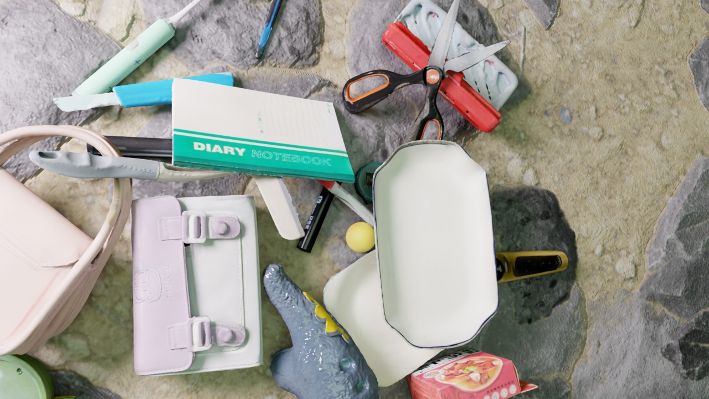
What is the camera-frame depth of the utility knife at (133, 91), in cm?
62.2
